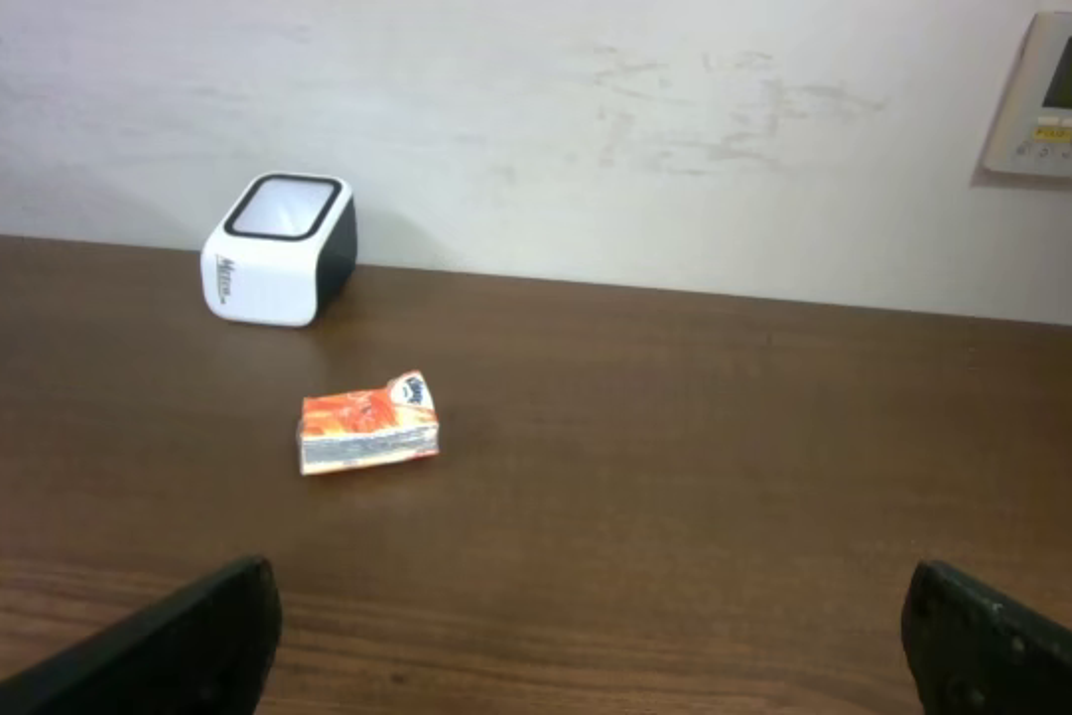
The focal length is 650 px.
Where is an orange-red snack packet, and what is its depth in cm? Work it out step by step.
Pixel: (366, 428)
Opposite edges: (299, 436), (433, 411)
Size in the image = sqrt((433 - 299)^2 + (436 - 411)^2) = 136 px
Actual size: about 7.2 cm
Distance = focal length * actual size / size in the image = 650 * 7.2 / 136 = 34.4 cm
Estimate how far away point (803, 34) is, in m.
0.524
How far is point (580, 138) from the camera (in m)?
0.571
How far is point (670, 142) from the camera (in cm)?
57.0
